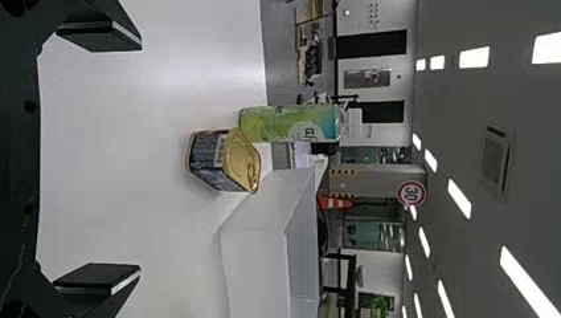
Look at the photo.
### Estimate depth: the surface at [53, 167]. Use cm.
roughly 17 cm

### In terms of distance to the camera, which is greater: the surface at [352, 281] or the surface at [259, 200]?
the surface at [352, 281]

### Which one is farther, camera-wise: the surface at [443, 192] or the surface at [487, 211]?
the surface at [443, 192]

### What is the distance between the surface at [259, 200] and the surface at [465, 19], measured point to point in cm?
roughly 571 cm

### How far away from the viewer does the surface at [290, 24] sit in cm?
roughly 412 cm

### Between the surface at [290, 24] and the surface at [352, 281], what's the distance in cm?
roughly 357 cm

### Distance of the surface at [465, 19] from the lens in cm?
roughly 466 cm

